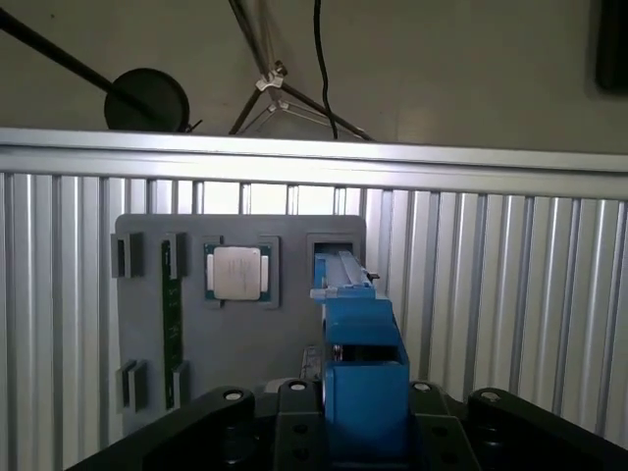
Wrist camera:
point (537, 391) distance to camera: 33 centimetres.
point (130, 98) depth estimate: 102 centimetres.
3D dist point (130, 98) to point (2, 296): 85 centimetres.
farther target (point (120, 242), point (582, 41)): Point (582, 41).
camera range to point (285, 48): 111 centimetres.
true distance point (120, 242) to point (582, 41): 138 centimetres.
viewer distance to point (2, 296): 33 centimetres.
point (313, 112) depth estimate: 95 centimetres.
